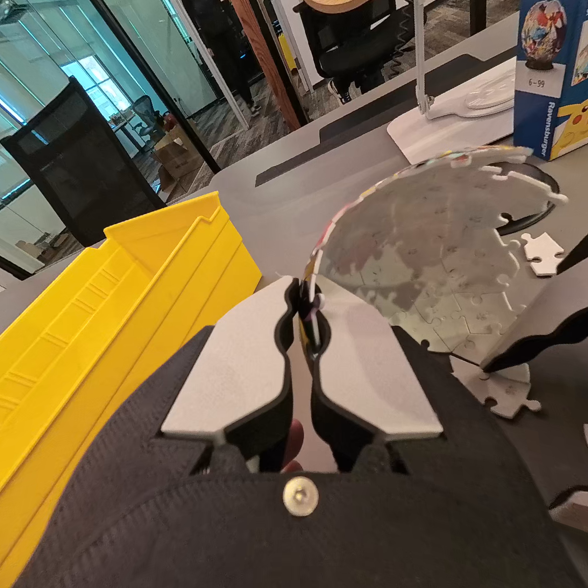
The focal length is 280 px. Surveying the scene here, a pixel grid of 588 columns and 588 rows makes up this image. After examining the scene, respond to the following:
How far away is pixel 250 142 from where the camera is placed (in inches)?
131.38

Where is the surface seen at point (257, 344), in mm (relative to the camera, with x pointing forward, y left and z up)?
(87, 11, -16)

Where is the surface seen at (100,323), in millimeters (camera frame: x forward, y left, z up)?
(353, 237, -37)

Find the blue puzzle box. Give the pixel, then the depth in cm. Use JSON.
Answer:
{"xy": [577, 59], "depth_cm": 18.8}

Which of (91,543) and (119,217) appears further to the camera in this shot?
(119,217)

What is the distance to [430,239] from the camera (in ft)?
0.535

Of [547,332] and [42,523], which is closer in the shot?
[547,332]

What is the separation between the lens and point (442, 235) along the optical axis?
0.160m

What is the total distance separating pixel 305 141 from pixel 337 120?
6.9cm

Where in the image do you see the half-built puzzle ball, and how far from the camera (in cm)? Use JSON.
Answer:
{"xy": [421, 255], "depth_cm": 17.0}

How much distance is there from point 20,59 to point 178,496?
7.256 metres

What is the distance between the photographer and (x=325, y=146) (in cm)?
48.1

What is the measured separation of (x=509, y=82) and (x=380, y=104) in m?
0.214

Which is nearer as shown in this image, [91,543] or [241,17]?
[91,543]

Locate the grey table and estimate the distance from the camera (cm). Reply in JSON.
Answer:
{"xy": [287, 197], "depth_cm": 42.6}

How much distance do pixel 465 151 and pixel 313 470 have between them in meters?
0.185

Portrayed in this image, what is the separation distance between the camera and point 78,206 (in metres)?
1.079

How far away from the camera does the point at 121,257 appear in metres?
0.382

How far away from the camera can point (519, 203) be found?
0.129 meters

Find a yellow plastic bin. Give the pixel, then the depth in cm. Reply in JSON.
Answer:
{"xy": [94, 328], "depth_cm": 34.8}

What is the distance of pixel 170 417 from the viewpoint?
0.066 meters
